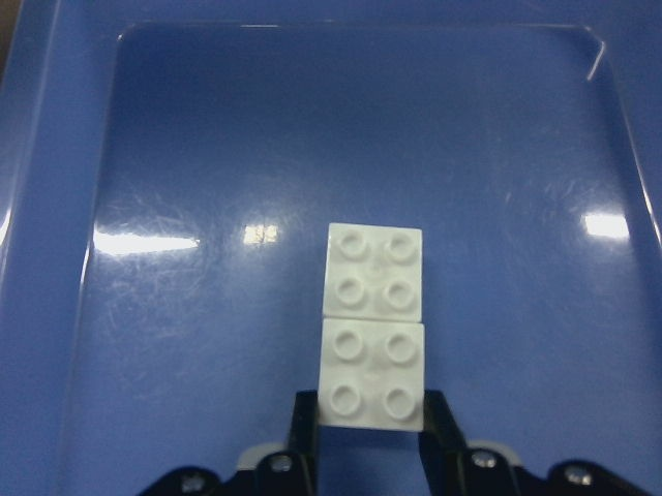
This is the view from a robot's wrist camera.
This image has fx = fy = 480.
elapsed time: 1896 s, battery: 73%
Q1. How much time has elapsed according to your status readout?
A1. 1896 s

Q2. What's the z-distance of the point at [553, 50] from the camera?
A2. 21.5 cm, roughly.

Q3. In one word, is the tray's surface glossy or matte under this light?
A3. Glossy

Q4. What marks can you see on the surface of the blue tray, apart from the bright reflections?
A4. Fine scratches and scuffs

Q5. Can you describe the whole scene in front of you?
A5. I'm looking down into a shiny blue tray with raised edges. Two white studded toy bricks sit end to end in the middle, and the nearer one is between the tips of my black gripper fingers. Bright reflections show on the tray's surface.

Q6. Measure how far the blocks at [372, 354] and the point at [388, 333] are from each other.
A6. It comes to 0.8 cm.

